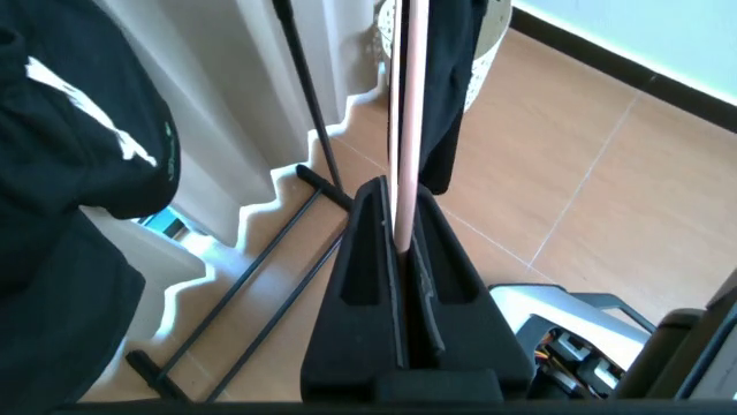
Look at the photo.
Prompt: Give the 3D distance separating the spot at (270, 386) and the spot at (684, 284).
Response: Around 1.212 metres, point to point.

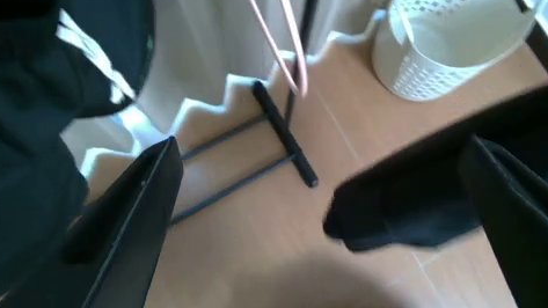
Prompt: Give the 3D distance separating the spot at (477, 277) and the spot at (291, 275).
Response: Around 0.596 metres, point to point.

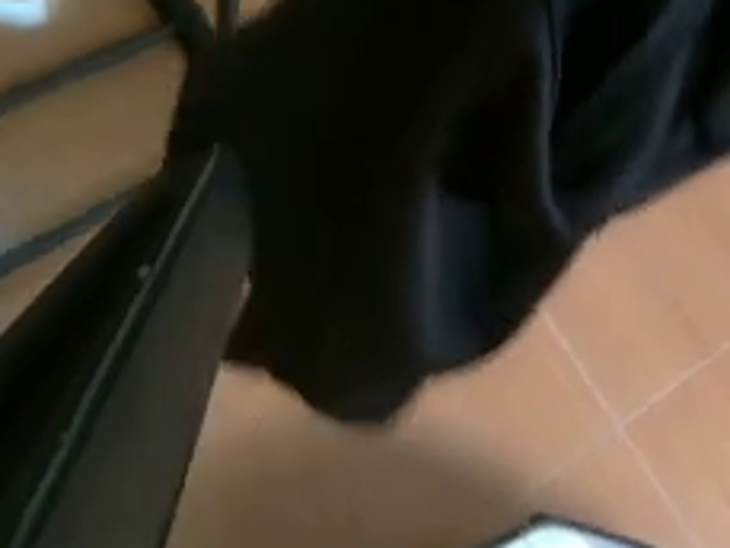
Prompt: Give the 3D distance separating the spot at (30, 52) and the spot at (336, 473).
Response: Around 0.588 metres, point to point.

